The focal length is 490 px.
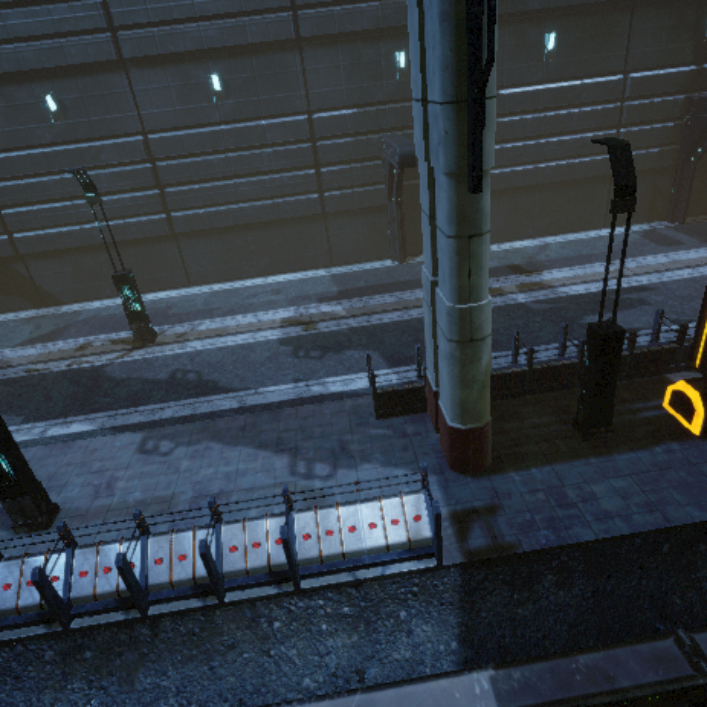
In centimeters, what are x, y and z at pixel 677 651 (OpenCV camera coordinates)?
(447, 409, 677)

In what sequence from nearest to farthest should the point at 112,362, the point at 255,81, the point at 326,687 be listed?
the point at 326,687, the point at 112,362, the point at 255,81

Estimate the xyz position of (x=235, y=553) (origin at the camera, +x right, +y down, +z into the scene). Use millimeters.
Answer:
(-1896, 3233, 8081)

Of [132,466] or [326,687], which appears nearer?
[326,687]

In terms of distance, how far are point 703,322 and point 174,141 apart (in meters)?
17.2

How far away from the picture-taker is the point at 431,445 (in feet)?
34.2

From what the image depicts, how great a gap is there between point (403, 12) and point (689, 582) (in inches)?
703

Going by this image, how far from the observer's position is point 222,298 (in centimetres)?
1904

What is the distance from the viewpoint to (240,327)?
54.1 feet

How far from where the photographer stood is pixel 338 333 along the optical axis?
15337 mm

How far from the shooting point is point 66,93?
16806mm

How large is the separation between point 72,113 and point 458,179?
16.5m

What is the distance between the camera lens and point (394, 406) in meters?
11.3

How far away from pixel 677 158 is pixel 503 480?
58.9ft

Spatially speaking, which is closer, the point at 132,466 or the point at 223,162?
the point at 132,466

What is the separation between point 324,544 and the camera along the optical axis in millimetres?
8077

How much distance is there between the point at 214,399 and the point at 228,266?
8934mm

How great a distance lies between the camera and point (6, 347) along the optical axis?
17.4 metres

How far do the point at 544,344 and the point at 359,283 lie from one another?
778 cm

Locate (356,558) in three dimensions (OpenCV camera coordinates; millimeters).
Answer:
(62, 3318, 8065)

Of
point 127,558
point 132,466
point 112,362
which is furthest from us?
point 112,362

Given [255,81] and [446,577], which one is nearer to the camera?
[446,577]

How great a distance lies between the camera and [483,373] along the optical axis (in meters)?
8.38
